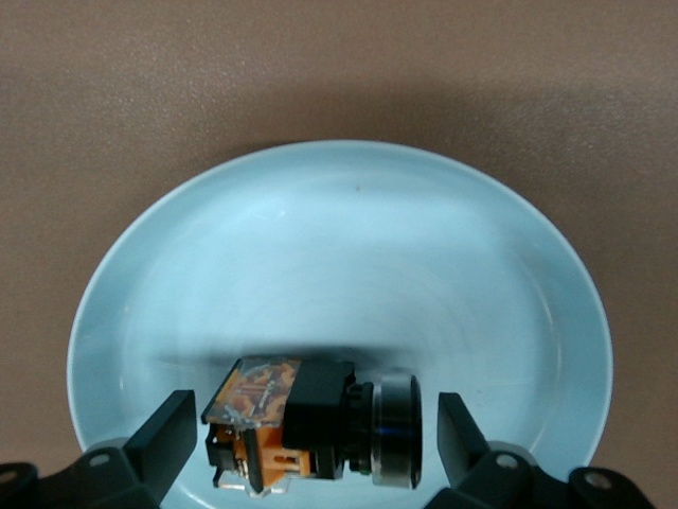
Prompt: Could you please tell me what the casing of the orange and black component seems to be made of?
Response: It seems to be made of plastic, with some clear parts.

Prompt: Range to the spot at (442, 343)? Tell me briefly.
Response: About 154 millimeters from the camera.

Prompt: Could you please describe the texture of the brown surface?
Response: Finely grained and slightly shiny

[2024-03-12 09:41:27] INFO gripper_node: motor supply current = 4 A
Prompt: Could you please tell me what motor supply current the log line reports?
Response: 4 A

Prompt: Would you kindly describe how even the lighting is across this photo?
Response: The lighting is uneven, with dim areas and a soft shadow on the surface beyond the plate.

